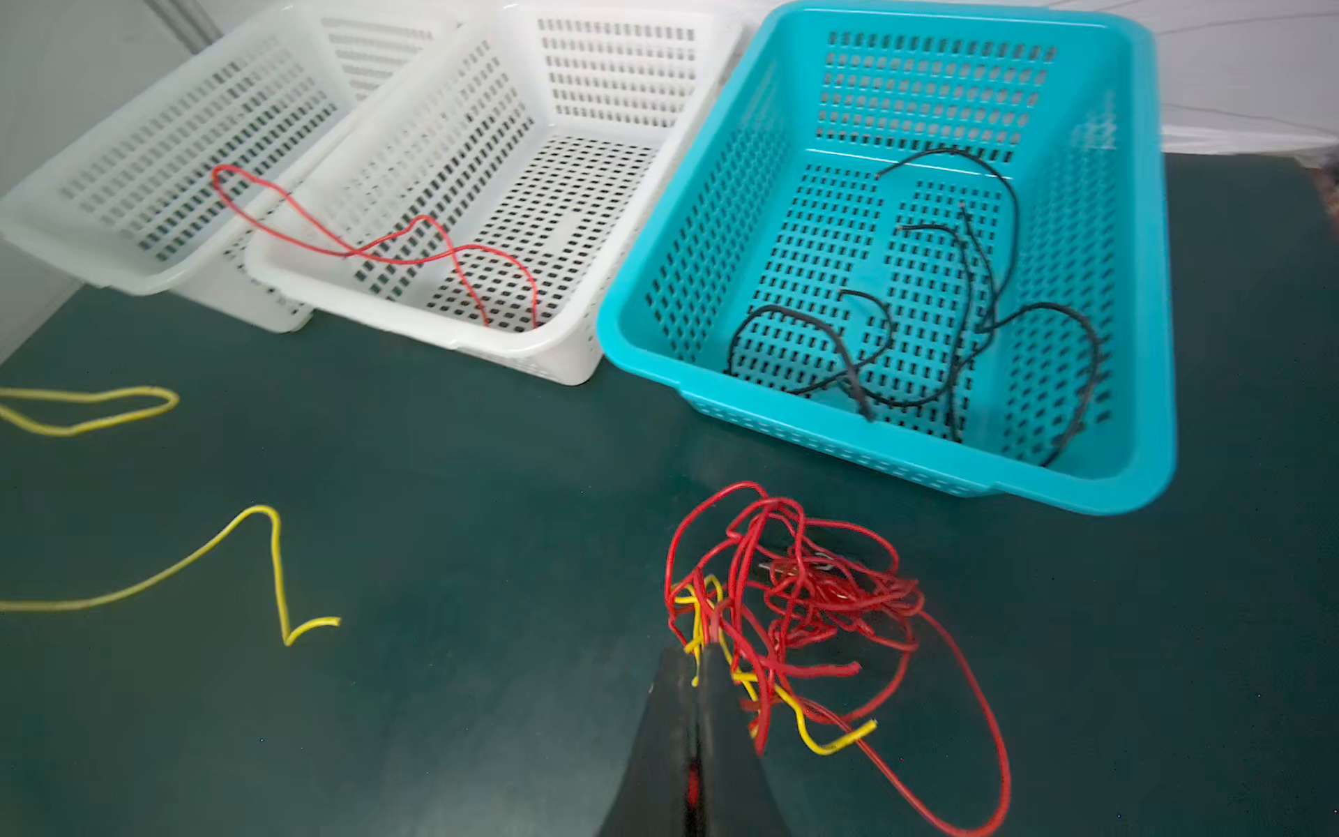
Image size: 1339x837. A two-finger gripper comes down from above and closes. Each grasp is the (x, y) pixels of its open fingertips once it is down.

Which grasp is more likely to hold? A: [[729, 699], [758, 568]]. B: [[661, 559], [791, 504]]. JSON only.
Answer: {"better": "A", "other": "slips"}

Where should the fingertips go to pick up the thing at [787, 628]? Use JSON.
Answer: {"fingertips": [[711, 686], [757, 575]]}

